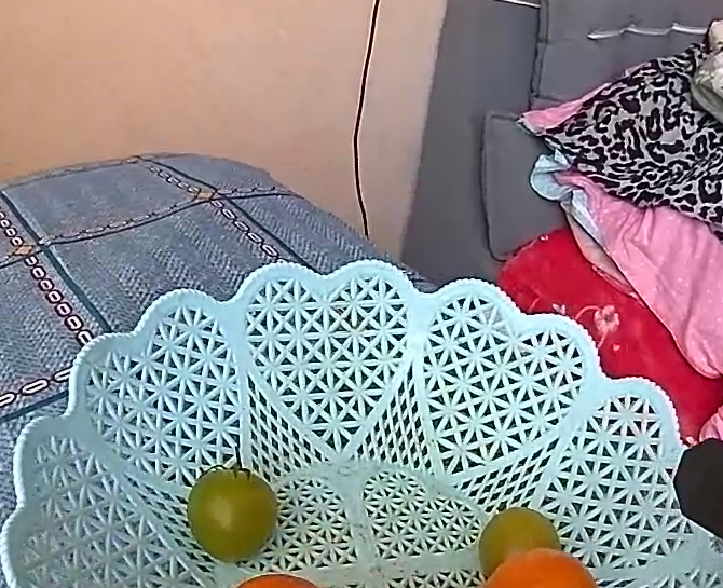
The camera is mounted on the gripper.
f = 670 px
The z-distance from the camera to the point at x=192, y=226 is 39 cm.
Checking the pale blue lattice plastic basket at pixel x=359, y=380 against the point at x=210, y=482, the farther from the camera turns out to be the pale blue lattice plastic basket at pixel x=359, y=380.
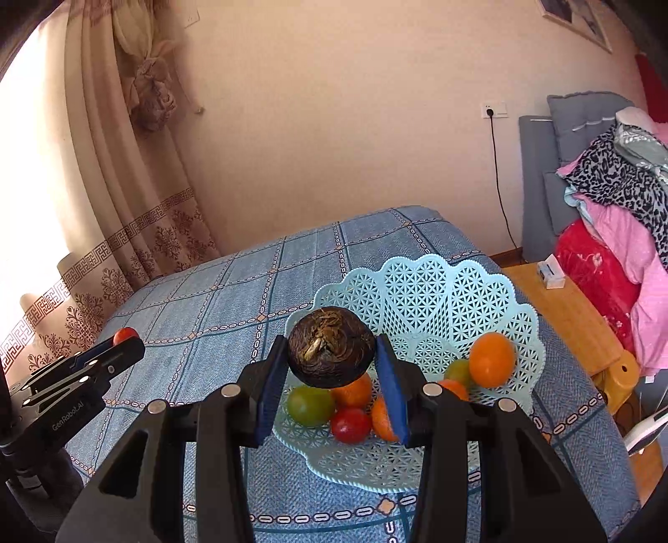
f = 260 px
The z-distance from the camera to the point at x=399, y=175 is 110 cm.
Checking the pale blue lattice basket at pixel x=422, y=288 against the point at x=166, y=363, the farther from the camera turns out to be the point at x=166, y=363.
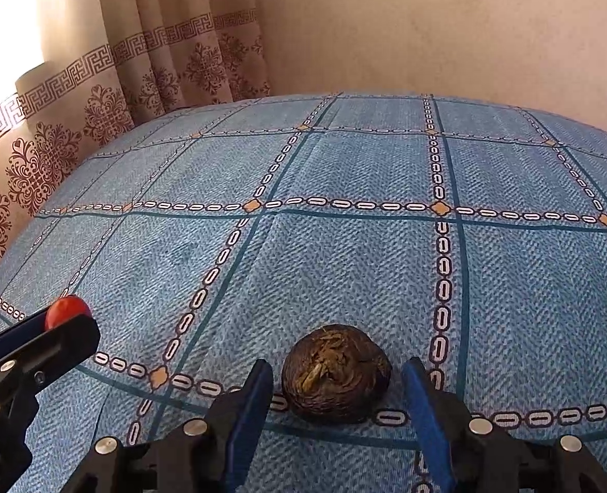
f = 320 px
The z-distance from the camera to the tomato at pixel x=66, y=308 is 11 cm.
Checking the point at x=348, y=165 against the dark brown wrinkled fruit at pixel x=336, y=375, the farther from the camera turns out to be the point at x=348, y=165.
